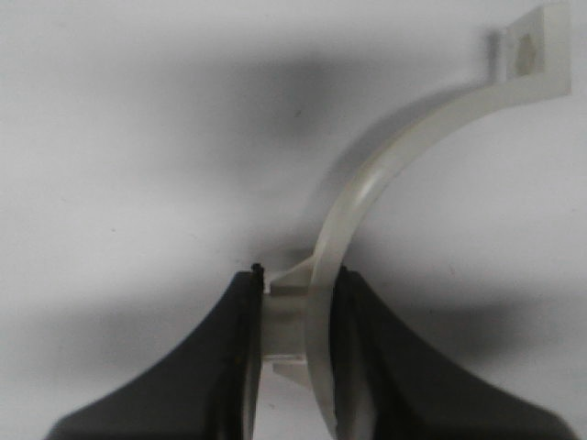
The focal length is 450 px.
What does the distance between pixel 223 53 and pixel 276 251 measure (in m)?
0.059

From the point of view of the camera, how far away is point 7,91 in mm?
121

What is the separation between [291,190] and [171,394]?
0.077 m

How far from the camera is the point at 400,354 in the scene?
7.9 centimetres

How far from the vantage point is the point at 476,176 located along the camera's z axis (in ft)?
0.460

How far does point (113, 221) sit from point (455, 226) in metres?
0.104

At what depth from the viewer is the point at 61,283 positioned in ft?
0.433

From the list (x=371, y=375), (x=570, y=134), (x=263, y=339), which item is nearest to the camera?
(x=371, y=375)

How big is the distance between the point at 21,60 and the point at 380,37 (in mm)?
98

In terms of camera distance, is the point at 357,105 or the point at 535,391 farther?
the point at 535,391

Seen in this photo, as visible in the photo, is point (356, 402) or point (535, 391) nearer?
point (356, 402)

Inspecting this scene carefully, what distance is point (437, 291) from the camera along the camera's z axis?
146 mm

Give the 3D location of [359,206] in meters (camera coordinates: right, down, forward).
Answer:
(0.017, 0.002, 0.114)

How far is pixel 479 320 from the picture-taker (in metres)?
0.149

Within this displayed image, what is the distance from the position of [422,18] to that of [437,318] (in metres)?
0.093

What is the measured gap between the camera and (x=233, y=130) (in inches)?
5.11

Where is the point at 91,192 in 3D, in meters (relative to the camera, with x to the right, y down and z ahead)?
(-0.058, -0.002, 0.129)

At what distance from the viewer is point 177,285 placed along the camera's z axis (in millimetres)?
136

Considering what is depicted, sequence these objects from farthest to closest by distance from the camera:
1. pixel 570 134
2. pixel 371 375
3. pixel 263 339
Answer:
pixel 570 134
pixel 263 339
pixel 371 375

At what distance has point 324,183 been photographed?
13.5 cm

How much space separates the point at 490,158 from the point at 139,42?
0.108 metres

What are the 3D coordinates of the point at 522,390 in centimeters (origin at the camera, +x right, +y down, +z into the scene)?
(7.8, 6.5, 15.5)
